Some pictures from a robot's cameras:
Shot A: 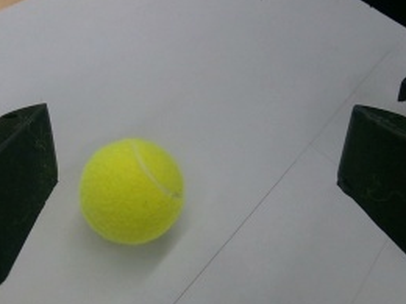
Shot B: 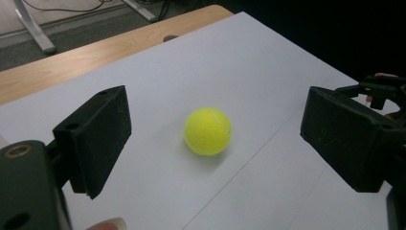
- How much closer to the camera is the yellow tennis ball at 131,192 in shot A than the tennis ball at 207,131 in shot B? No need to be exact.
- 8 centimeters
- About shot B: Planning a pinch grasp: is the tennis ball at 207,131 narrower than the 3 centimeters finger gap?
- nope
